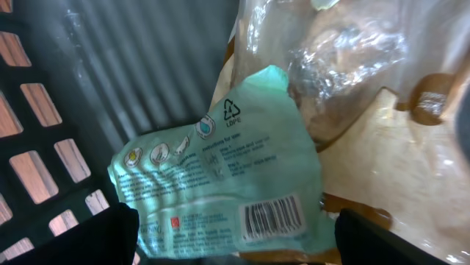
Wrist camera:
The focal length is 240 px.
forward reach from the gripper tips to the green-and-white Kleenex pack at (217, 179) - 2.2 cm
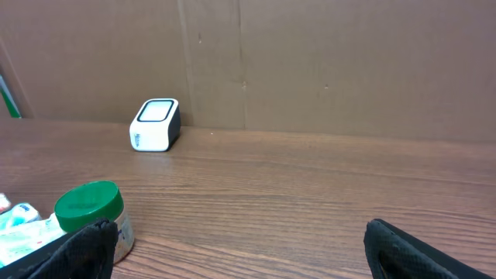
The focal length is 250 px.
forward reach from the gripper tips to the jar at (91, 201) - 15.1 cm
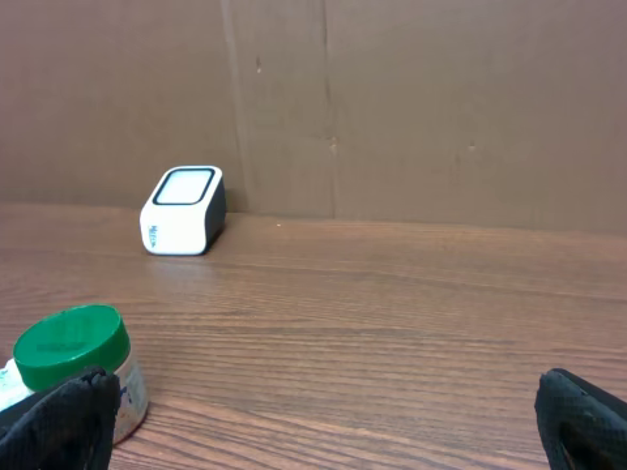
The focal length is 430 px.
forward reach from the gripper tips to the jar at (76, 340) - 15.1 cm
